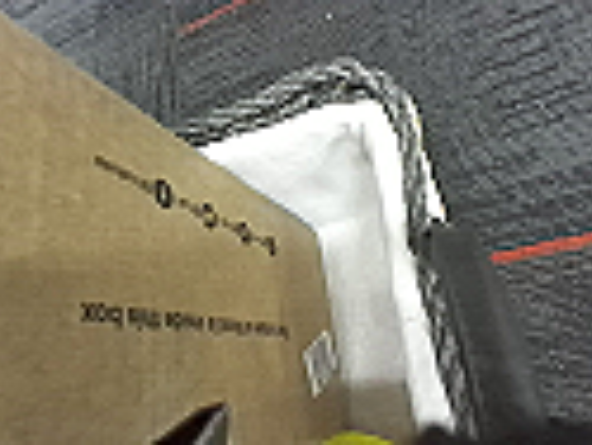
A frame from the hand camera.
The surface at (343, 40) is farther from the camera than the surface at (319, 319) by 9.9 cm.
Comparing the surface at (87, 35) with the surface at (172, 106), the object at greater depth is the surface at (87, 35).
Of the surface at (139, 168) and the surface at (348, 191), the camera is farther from the surface at (348, 191).
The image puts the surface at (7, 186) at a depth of 11.2 cm.
